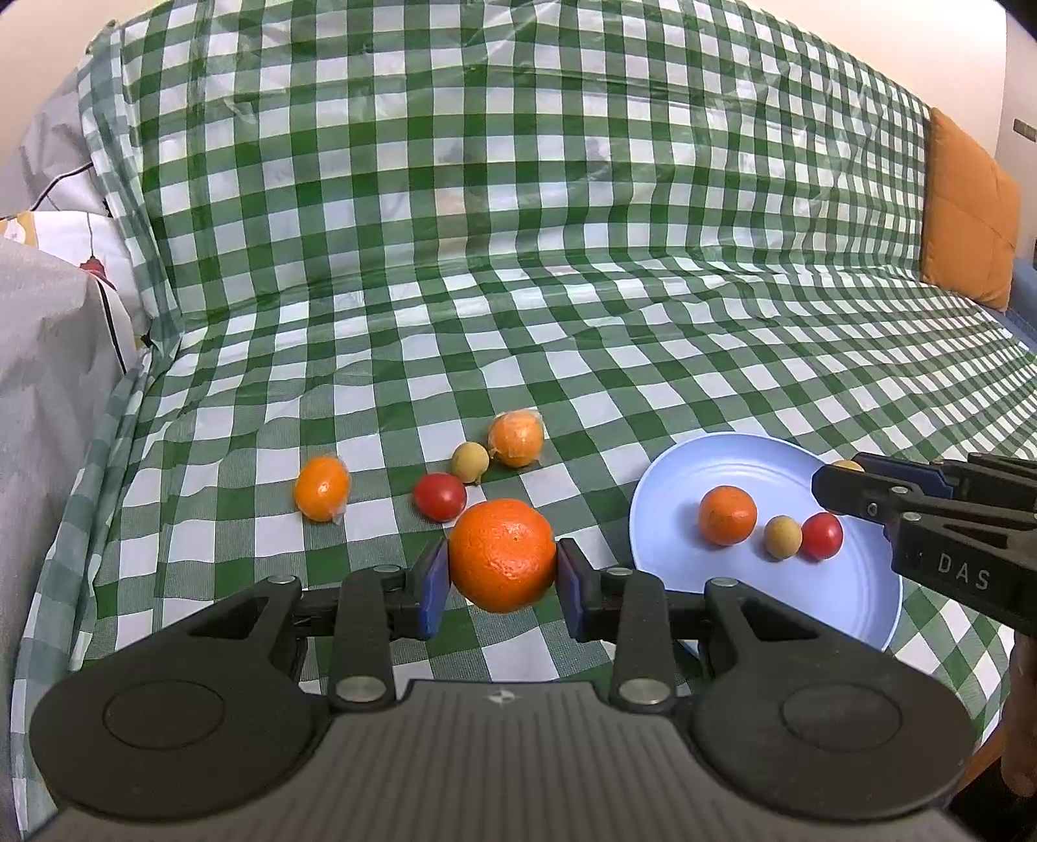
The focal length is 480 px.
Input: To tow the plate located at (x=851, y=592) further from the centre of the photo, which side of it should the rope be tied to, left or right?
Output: right
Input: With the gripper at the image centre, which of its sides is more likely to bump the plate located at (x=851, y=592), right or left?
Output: right
